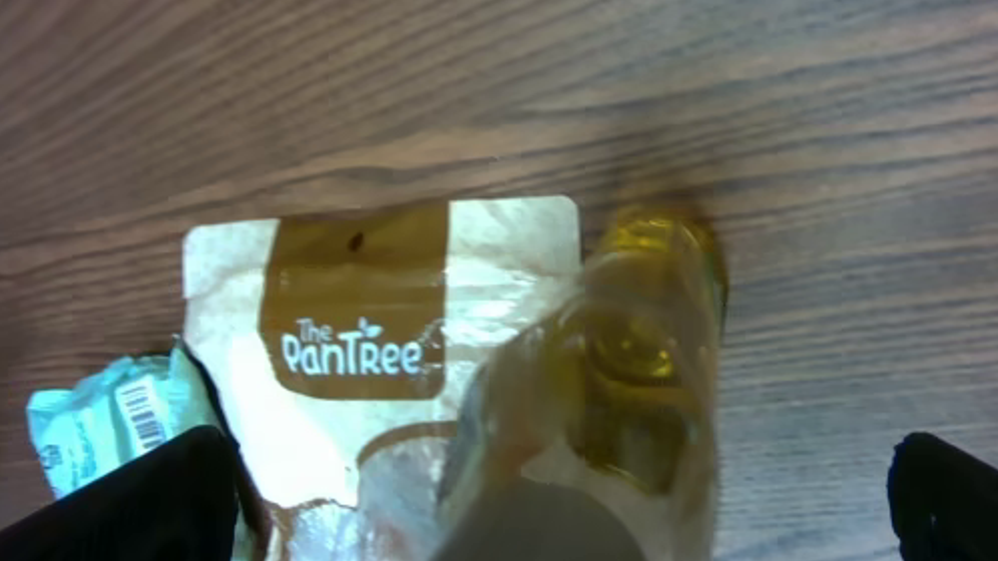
right or left: which way should the pale green packet be moved, in this photo, to come into line with the gripper?
A: right
B: left
A
Horizontally, is the gripper on the left of the black barcode?
A: Yes
B: No
B
